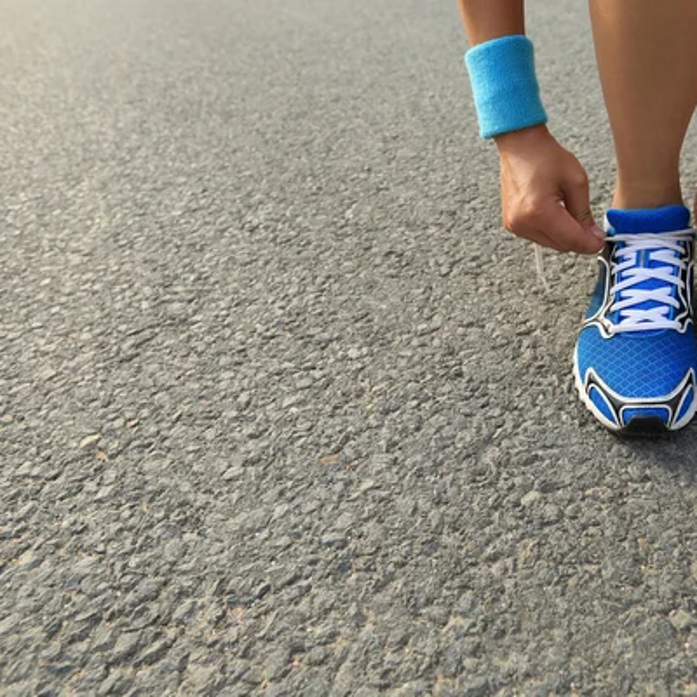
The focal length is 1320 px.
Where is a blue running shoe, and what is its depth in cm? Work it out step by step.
Pixel: (642, 326)
Edges: (635, 434), (649, 209)
Size in pixels = √((649 - 635)² + (434 - 209)²) = 225 px
Actual size ≈ 17.8 cm
Depth = focal length · actual size / size in pixels = 1320 · 17.8 / 225 = 104.4 cm
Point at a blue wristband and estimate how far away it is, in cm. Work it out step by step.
Pixel: (506, 86)
Edges: (500, 37), (509, 131)
Size in pixels = √((509 - 500)² + (131 - 37)²) = 94 px
Actual size ≈ 7.6 cm
Depth = focal length · actual size / size in pixels = 1320 · 7.6 / 94 = 106.7 cm
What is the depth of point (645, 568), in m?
0.906
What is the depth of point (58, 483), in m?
1.004
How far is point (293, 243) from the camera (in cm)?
130.8
